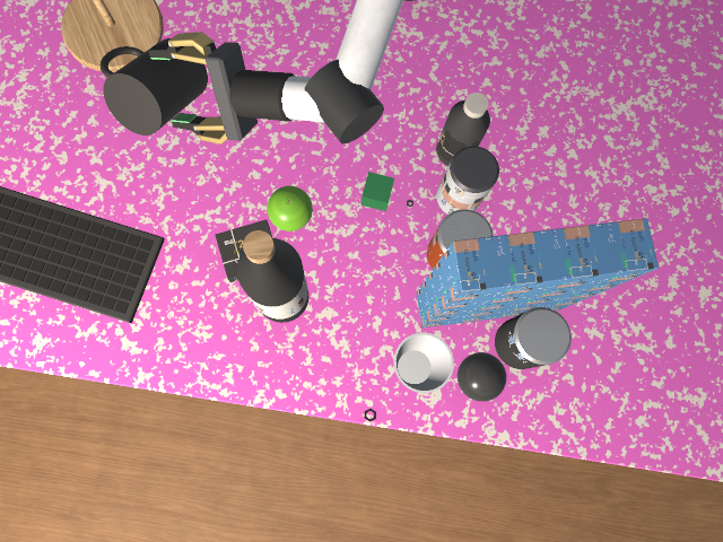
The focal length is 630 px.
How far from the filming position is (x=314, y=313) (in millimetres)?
913

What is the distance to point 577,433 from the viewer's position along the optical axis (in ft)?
2.93

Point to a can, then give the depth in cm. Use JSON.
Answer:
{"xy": [468, 180], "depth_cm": 83.5}

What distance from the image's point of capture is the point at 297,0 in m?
1.02

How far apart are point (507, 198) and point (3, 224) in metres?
0.73

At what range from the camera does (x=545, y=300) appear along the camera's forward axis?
78.6cm

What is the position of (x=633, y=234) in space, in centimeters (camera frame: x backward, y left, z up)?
(-64.5, -27.6, 3.7)

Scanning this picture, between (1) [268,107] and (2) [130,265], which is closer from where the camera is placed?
(1) [268,107]

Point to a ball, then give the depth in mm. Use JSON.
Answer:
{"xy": [481, 376], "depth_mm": 838}

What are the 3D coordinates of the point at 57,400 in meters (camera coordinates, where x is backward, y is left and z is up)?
(-1.588, 0.763, -0.324)

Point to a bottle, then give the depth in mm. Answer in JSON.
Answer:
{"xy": [272, 277], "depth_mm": 688}

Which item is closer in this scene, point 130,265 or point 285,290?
point 285,290

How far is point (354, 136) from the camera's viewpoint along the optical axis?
773 millimetres

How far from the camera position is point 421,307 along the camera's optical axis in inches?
34.99

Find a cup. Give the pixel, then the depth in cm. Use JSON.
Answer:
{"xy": [424, 363], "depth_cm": 90.0}

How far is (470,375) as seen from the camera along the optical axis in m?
0.84

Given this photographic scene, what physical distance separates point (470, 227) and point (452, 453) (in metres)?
0.93

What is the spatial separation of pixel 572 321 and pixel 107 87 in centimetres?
71.3

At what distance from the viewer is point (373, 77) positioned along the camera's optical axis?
0.75 m

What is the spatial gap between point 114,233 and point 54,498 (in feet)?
3.15
